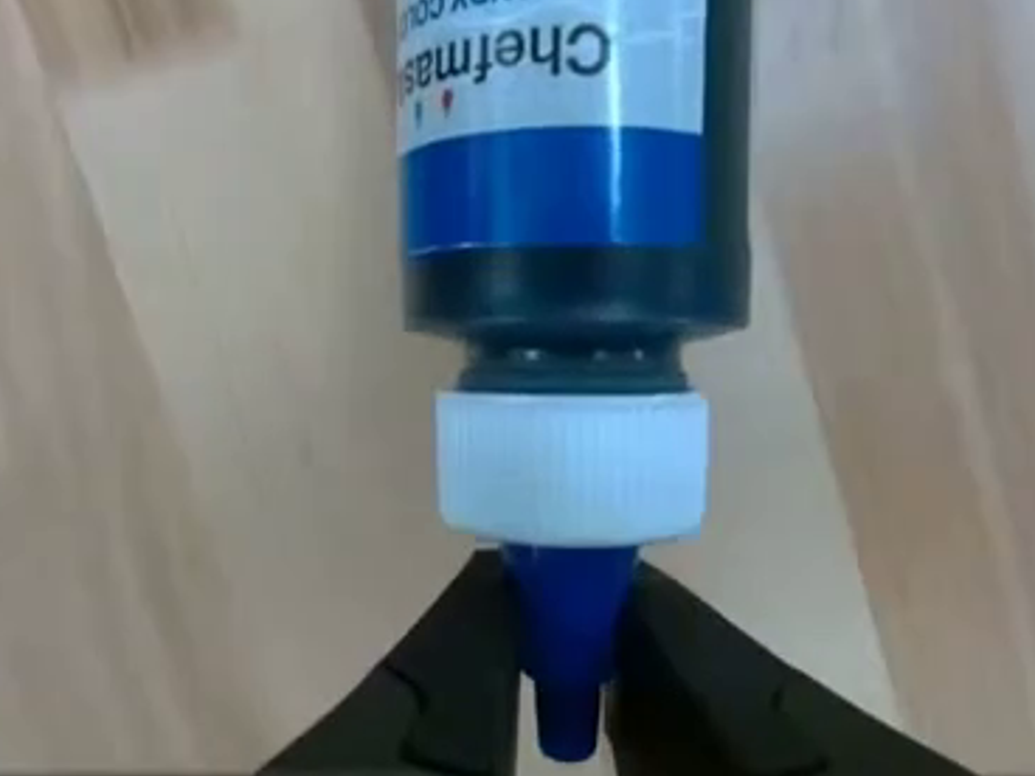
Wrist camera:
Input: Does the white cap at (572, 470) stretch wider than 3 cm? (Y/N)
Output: N.
